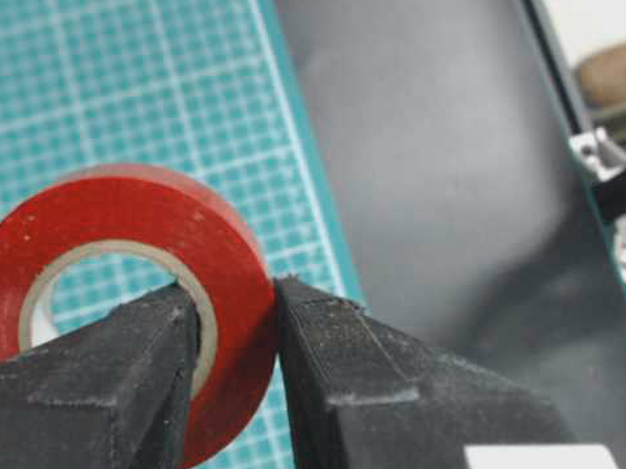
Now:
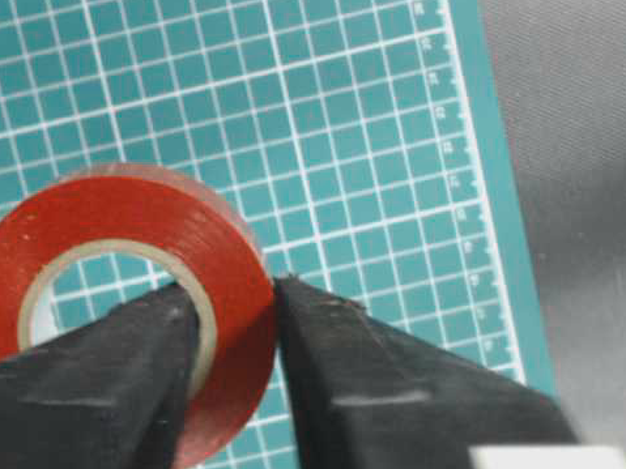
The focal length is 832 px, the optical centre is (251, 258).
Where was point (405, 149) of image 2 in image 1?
hidden
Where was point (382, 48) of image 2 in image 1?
[288, 253]
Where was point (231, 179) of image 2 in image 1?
hidden
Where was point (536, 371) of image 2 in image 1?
hidden
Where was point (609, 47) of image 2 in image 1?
[424, 246]
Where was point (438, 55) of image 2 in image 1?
[322, 256]
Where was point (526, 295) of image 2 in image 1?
hidden
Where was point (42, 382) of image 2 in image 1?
on the gripper
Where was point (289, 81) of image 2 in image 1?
hidden
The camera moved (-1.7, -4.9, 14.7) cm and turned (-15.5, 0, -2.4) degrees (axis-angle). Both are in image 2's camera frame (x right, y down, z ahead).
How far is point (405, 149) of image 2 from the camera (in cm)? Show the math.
In image 1: hidden, so can't triangulate
Depth ≈ 24.1 cm
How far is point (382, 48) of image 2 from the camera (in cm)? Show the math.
In image 1: (288, 253)
Lens distortion: small
Corrected for the turn = (288, 253) rotated by (15.5, 0, 2.4) degrees = (295, 24)
Parallax in x = 295 - 382 = -87 px
Pixels from centre = 295 - 251 = 44 px
Depth = (focal length · move right - pixels from centre · move ahead) / parallax = (832 · (-1.7) - 44 · 14.7) / (-87) = (-1414.4 - 646.8) / (-87) = -2061.2 / (-87) = 23.7 cm
